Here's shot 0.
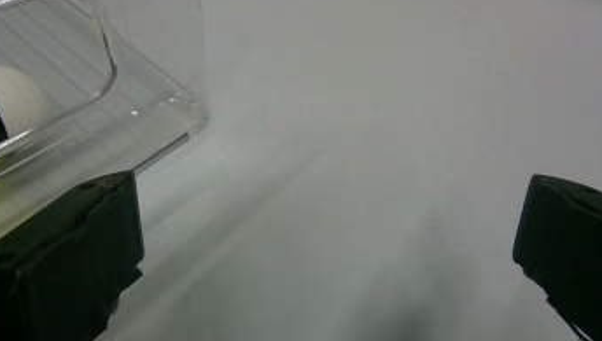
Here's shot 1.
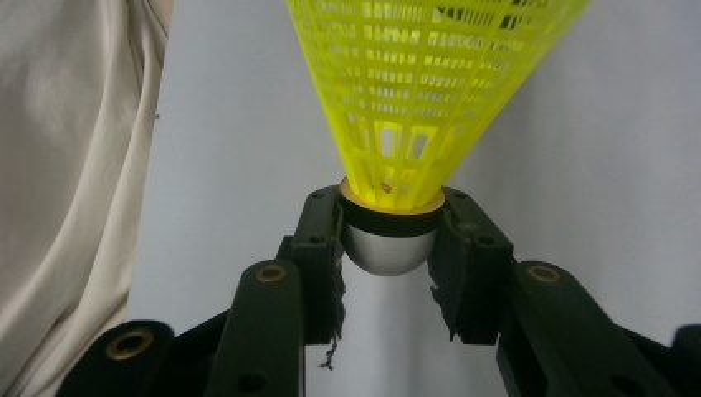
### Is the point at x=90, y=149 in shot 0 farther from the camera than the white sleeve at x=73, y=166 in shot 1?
no

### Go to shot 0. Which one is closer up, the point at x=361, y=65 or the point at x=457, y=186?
the point at x=457, y=186

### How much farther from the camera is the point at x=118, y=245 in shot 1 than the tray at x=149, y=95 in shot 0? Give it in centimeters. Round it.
5 cm

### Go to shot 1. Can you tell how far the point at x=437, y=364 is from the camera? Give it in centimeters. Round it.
around 16 cm

